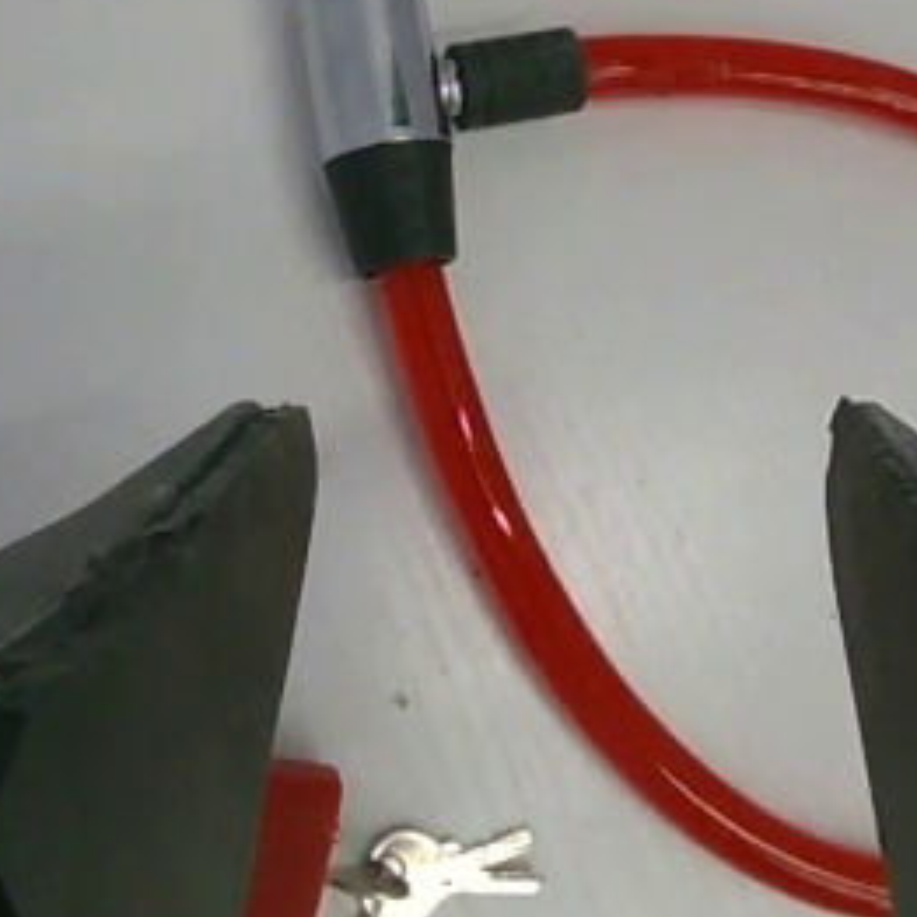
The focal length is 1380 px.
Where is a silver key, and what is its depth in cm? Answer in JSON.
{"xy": [442, 869], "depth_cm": 24.7}
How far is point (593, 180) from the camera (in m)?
0.283
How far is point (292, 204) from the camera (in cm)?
26.3
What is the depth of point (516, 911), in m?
0.250
